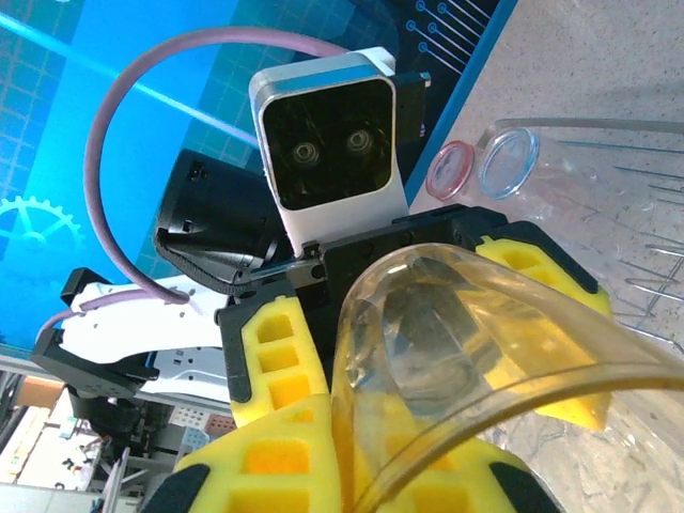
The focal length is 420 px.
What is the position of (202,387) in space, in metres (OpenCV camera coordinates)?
(-0.160, 0.144, 0.473)

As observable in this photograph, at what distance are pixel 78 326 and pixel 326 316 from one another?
30.6 cm

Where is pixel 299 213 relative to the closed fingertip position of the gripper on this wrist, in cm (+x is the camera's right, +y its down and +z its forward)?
(-1.7, -5.2, 6.1)

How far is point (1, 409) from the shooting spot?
15.856ft

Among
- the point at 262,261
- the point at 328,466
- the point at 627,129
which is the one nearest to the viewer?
the point at 328,466

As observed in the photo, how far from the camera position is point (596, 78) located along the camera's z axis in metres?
0.499

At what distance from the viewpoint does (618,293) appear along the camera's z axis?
387 mm

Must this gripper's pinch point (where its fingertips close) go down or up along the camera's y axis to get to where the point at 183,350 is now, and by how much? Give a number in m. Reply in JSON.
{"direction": "down", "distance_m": 0.066}

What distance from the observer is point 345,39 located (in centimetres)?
72.4

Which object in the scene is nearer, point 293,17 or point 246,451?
point 246,451

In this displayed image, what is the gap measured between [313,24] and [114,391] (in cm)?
62.9

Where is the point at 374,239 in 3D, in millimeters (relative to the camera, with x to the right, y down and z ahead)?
(11, -8, 155)

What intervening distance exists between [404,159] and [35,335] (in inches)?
29.89

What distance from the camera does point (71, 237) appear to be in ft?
2.322

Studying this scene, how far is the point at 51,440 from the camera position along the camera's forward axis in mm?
4601

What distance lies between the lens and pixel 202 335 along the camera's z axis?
1.087ft

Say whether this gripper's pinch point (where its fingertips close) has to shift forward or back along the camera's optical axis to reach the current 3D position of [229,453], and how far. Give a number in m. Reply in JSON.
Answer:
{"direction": "back", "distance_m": 0.027}

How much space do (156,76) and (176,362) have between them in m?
0.468

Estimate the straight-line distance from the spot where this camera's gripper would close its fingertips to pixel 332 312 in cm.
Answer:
7.2

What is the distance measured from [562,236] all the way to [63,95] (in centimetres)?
73.4

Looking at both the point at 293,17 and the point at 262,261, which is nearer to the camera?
the point at 262,261

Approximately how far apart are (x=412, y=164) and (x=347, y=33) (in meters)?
0.266

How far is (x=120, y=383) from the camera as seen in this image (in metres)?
0.414

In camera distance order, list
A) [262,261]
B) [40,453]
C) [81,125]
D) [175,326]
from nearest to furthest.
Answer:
1. [262,261]
2. [175,326]
3. [81,125]
4. [40,453]

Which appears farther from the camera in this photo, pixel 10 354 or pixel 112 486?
pixel 112 486

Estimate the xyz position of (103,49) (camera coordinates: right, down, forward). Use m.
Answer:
(-0.367, -0.322, 0.631)

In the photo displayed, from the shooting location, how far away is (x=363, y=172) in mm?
149
